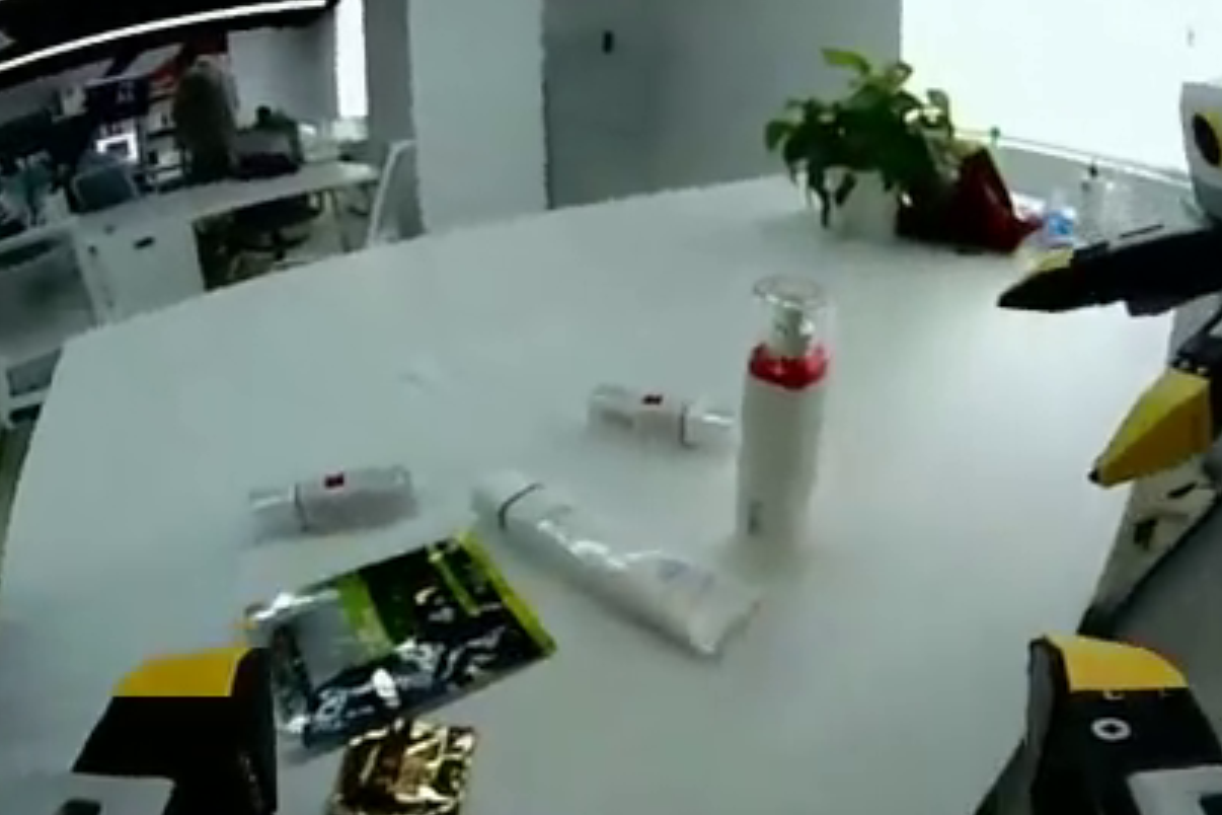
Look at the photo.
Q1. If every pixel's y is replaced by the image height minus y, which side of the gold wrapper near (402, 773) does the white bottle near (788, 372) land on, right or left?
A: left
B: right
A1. B

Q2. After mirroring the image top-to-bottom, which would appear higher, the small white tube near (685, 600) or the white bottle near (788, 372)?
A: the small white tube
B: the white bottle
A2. A

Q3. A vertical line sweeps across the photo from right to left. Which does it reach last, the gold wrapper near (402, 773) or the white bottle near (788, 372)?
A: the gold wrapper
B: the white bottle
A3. A

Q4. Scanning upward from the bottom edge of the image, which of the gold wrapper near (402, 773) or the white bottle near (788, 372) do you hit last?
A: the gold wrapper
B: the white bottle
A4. B

